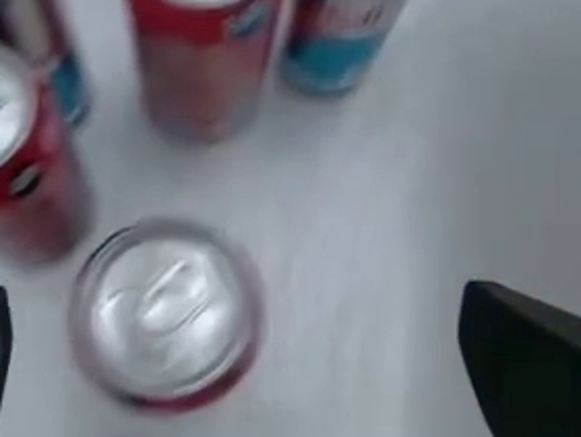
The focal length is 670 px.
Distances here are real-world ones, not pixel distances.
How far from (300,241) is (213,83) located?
0.336 ft

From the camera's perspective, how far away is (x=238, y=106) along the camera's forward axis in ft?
1.054

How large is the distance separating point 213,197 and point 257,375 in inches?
3.67

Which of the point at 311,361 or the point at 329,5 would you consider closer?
the point at 329,5

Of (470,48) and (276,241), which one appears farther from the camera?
(470,48)

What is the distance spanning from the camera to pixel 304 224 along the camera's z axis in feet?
1.167

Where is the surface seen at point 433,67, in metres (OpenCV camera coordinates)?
(0.076, -0.084, 0.389)

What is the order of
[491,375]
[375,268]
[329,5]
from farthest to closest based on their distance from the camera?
[375,268] > [329,5] > [491,375]

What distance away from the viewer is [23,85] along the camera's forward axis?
22.7cm

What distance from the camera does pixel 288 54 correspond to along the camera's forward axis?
13.66 inches

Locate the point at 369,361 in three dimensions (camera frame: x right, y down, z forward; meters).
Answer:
(0.037, 0.070, 0.341)

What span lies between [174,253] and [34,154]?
0.062 metres

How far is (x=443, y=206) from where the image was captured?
368 mm

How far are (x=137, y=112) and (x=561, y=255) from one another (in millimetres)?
232

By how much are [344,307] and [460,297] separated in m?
0.058

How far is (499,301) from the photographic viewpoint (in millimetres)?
109

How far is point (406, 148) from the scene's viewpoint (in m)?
0.374

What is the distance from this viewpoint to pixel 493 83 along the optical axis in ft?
1.282

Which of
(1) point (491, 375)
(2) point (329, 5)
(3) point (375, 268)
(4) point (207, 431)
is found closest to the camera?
(1) point (491, 375)

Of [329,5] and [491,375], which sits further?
[329,5]

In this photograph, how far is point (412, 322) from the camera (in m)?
0.350

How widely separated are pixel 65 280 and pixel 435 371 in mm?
189

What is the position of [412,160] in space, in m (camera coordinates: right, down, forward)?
(0.062, -0.031, 0.373)
